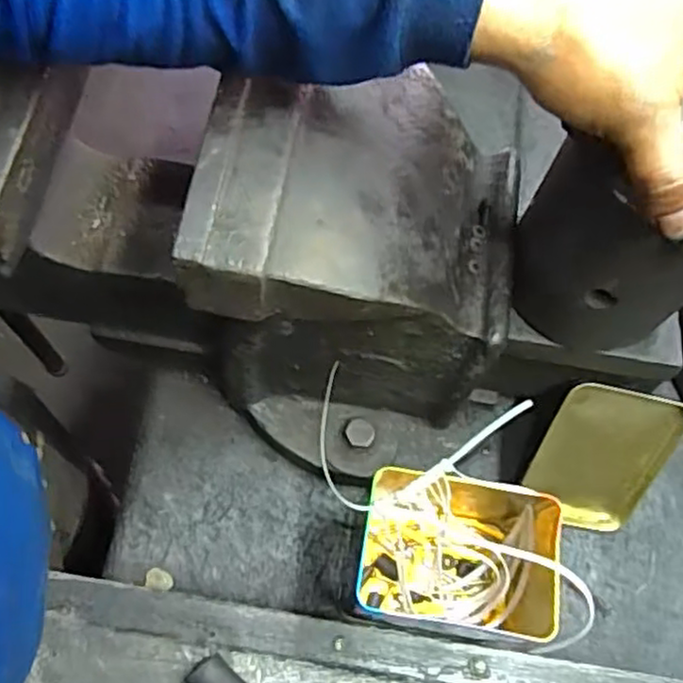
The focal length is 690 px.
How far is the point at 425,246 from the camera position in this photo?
0.404 metres

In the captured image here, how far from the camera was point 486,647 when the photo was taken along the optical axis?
49.6 cm

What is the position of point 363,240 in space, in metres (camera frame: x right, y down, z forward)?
(0.011, -0.053, 0.372)

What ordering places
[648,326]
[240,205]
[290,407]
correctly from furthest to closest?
[290,407] > [648,326] > [240,205]

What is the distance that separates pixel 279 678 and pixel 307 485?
150 millimetres

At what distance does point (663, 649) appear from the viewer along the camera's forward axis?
0.531 meters

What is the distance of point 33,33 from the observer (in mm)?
318

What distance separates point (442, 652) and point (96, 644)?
0.828ft

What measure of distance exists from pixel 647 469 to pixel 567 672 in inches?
6.45

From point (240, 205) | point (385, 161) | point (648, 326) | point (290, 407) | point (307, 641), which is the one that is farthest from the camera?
point (290, 407)

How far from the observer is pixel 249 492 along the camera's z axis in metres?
0.554

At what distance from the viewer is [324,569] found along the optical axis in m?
0.537

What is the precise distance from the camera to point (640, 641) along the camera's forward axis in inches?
20.95

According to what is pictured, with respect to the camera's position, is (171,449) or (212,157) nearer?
(212,157)

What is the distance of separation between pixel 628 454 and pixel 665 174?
28.5 centimetres

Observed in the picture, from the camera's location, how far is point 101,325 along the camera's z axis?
1.774 feet

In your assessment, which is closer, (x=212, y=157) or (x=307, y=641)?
(x=212, y=157)

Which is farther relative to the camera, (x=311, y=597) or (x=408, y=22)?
(x=311, y=597)

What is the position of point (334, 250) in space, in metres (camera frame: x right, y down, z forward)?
(-0.004, -0.047, 0.360)

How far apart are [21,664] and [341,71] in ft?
1.185

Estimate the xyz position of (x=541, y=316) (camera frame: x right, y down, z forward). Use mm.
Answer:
(127, -15, 451)

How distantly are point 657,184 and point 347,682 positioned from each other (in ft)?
1.228

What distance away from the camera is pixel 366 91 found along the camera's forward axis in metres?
0.408
